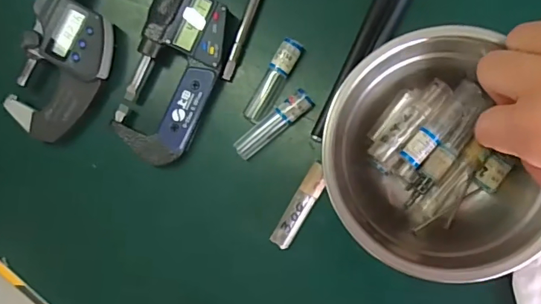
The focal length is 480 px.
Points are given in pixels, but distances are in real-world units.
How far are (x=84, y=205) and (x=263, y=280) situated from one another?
12.9cm

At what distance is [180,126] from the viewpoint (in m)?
0.307

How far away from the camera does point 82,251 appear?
0.324 m

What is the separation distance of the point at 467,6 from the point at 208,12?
0.164 metres

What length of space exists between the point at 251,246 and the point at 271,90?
0.101 metres

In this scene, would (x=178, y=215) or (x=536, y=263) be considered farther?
(x=178, y=215)

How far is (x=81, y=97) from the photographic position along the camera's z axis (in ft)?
1.058

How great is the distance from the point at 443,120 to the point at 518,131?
0.073 m

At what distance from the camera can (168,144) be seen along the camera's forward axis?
0.307 metres

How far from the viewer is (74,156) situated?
0.327m

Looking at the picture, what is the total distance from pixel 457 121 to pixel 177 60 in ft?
0.608

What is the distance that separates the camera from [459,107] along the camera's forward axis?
276 mm

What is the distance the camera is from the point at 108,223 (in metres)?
0.324

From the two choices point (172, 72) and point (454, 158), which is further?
point (172, 72)

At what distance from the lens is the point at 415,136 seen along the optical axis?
274 millimetres

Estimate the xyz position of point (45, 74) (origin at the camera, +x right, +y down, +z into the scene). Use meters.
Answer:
(-0.154, -0.053, 0.335)

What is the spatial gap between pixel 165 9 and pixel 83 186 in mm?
128

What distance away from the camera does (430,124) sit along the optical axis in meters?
0.276

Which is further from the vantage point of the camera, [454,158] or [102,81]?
[102,81]

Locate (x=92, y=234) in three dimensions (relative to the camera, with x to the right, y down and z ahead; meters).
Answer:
(-0.119, 0.055, 0.326)

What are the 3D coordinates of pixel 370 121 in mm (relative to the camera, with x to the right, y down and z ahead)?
(60, -18, 288)
